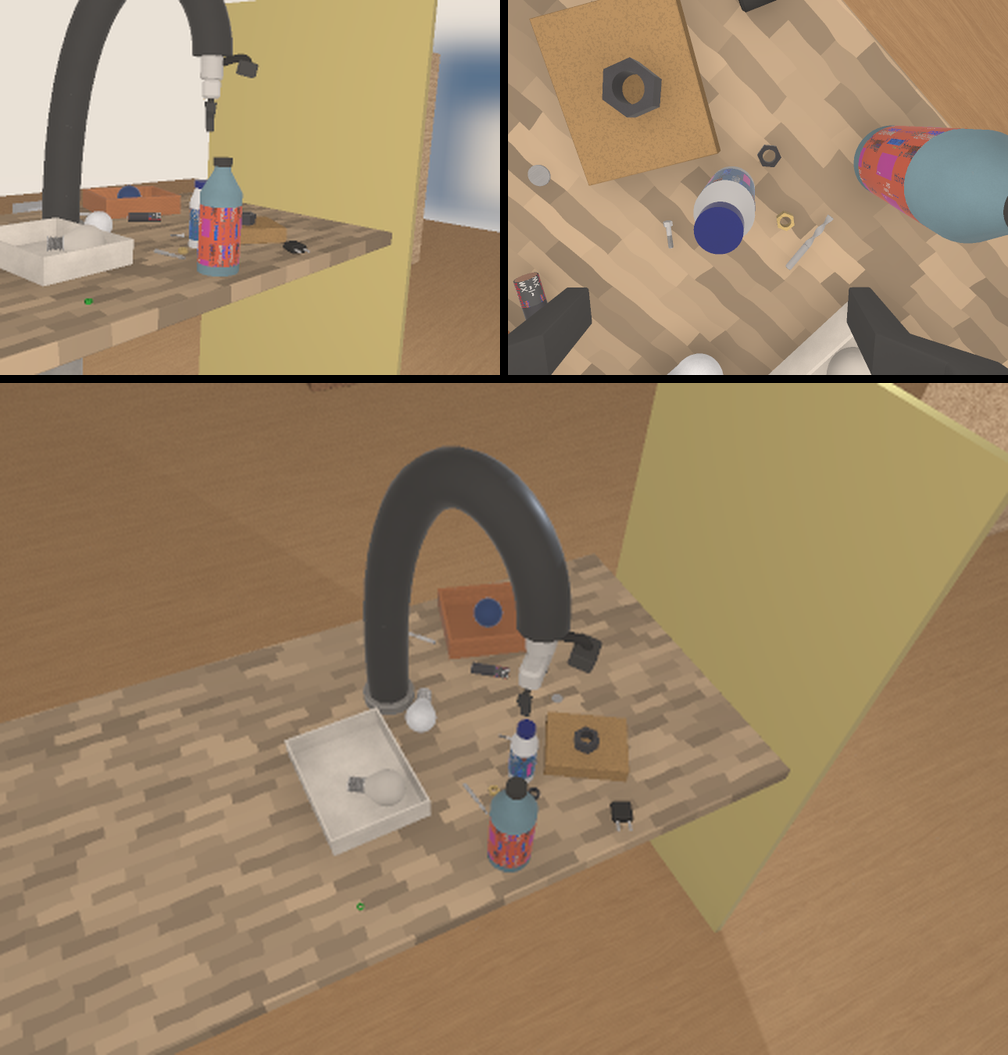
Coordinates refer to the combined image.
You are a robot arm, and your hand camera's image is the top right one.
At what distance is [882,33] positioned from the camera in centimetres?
98.6

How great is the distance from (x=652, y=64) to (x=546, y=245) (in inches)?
8.25

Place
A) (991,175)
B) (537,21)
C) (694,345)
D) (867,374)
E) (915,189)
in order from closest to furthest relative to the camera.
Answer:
1. (991,175)
2. (915,189)
3. (537,21)
4. (867,374)
5. (694,345)

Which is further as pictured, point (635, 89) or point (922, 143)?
point (635, 89)

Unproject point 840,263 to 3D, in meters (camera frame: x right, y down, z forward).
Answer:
(0.084, 0.077, 0.338)

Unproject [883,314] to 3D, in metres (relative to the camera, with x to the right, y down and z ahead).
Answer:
(0.034, 0.035, 0.091)

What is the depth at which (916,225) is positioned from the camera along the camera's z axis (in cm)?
33.0

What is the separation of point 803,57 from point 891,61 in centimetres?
7.9

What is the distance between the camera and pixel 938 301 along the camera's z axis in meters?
0.35

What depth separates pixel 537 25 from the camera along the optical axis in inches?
10.32

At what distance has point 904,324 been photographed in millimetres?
352

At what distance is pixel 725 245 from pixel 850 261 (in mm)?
181

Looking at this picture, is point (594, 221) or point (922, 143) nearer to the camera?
point (922, 143)

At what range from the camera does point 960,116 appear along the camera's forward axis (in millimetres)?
1037

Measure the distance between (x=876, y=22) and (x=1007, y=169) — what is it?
0.97m

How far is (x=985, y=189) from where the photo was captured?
0.16 meters

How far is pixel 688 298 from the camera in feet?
1.13
